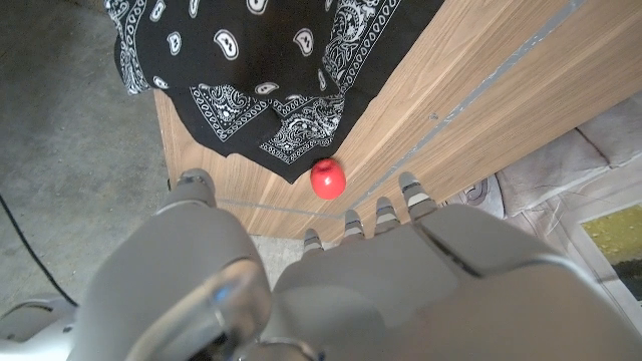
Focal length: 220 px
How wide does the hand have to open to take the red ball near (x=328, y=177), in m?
0.073 m.

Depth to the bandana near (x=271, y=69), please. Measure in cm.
19.4 cm.

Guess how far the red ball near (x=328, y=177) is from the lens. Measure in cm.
45.1 cm.

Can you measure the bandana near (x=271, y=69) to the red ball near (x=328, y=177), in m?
0.276 m.

